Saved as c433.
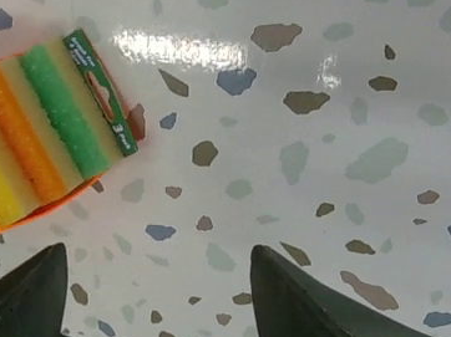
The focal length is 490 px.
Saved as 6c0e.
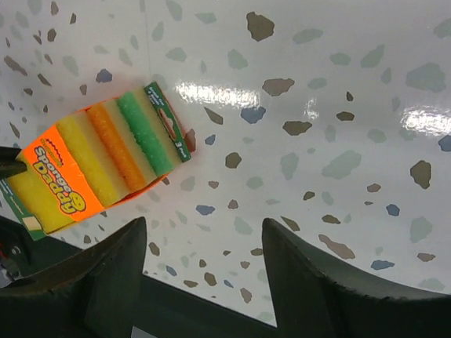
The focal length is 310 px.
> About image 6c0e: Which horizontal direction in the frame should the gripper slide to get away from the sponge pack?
Right.
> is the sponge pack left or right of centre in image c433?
Left.
